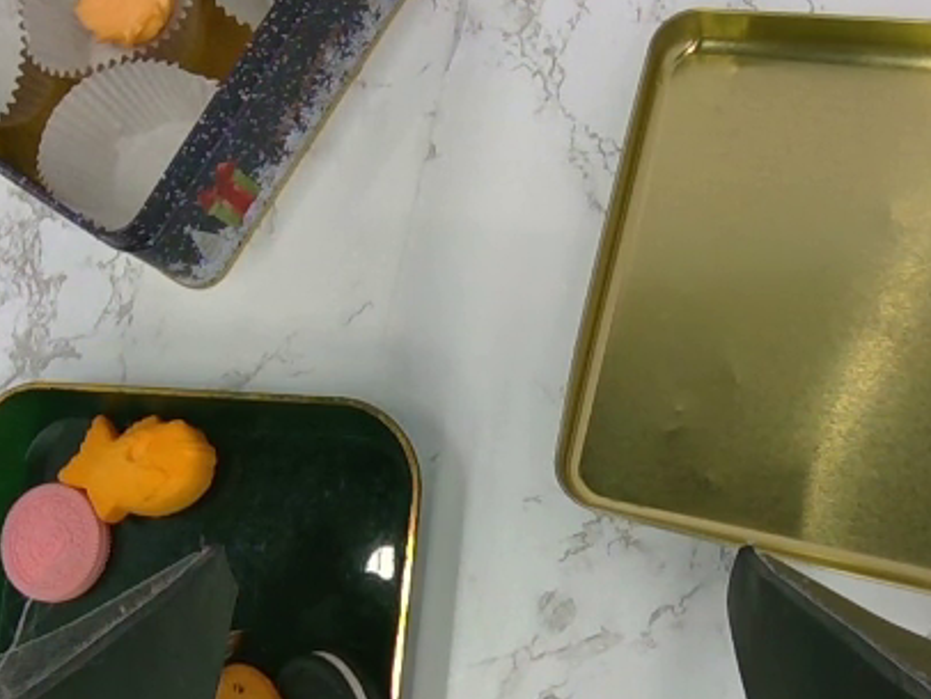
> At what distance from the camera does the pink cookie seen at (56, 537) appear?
33.4 cm
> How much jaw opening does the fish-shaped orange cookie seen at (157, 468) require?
3.4 cm
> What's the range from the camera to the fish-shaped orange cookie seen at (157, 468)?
31.5 cm
